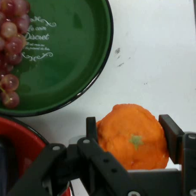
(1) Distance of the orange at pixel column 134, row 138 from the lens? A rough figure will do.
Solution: 17 centimetres or so.
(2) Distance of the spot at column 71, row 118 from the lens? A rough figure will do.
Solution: 34 centimetres or so.
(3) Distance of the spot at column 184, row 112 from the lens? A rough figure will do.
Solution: 35 centimetres or so.
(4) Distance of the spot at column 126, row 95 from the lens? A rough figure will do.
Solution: 35 centimetres or so.
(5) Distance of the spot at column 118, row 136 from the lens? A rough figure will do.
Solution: 17 centimetres or so.
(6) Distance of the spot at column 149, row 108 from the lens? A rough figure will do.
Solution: 35 centimetres or so.
